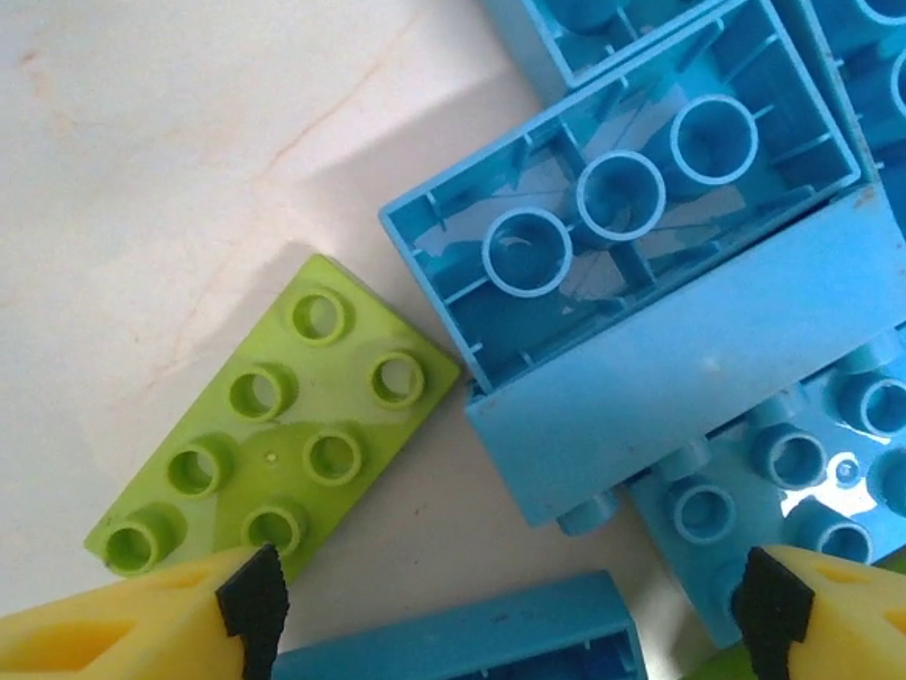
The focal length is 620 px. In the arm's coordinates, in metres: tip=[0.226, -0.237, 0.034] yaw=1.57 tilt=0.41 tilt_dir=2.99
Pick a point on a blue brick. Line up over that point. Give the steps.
Blue brick: pixel (467, 671)
Going straight down, the gripper lands at: (502, 534)
Gap right in the image ≈ -0.007 m
Gap up in the image ≈ -0.014 m
Image right, in the arm's axes = (cos(yaw), sin(yaw)) = (cos(1.57), sin(1.57)) = (0.001, 1.000)
Image up, in the arm's axes = (-sin(yaw), cos(yaw)) = (-1.000, 0.001)
Move = gap right × image right + gap up × image up = -0.007 × (0.001, 1.000) + (-0.014) × (-1.000, 0.001) = (0.014, -0.007) m
New position = tip + move = (0.226, -0.237) + (0.014, -0.007) = (0.240, -0.244) m
Length of the move = √(0.014² + (-0.007)²) = 0.016 m
Lined up already (within 0.02 m)? 0.016 < 0.02, so yes
